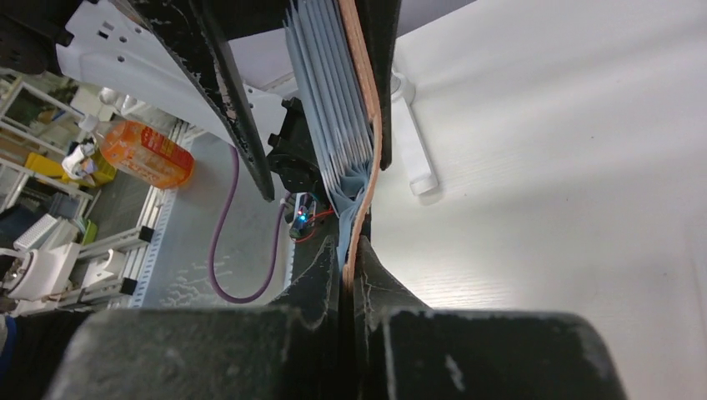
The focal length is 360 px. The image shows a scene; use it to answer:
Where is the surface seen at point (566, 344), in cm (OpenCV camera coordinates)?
(1.9, 1.3, 3.2)

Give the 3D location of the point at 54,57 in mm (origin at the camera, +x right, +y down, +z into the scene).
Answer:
(-248, -120, 298)

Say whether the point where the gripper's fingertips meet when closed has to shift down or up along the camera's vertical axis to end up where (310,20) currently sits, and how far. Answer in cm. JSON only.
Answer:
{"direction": "up", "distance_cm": 7.5}

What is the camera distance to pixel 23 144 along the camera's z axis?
345.9cm

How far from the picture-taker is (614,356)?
277mm

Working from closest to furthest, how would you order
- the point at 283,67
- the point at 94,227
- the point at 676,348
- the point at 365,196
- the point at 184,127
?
the point at 365,196, the point at 676,348, the point at 283,67, the point at 184,127, the point at 94,227

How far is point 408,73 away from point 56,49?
1.371 feet

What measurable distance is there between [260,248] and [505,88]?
0.402 meters

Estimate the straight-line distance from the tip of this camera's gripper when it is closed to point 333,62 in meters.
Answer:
0.070

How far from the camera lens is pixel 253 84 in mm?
750

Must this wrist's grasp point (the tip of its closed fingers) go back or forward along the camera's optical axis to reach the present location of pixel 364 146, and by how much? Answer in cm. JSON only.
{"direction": "back", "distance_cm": 3.4}

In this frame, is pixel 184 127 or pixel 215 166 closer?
pixel 215 166

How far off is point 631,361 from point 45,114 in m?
5.135

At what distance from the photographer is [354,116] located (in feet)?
0.379

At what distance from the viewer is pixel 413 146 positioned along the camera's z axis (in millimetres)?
453

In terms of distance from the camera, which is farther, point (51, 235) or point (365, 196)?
point (51, 235)

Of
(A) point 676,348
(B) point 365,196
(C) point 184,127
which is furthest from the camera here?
(C) point 184,127

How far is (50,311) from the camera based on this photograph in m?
0.766

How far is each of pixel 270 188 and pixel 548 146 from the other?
33.7 centimetres

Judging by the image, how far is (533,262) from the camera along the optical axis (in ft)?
1.109

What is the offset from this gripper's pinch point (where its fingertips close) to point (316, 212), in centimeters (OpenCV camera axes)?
(-4.7, -0.1, 34.8)

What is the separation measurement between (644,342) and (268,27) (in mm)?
339

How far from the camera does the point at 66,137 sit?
12.486ft

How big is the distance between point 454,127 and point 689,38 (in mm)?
235

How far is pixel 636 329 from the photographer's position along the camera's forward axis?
0.277 m

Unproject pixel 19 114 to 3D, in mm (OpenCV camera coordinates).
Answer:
(-3412, -891, 3673)

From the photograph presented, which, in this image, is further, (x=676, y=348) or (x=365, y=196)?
(x=676, y=348)
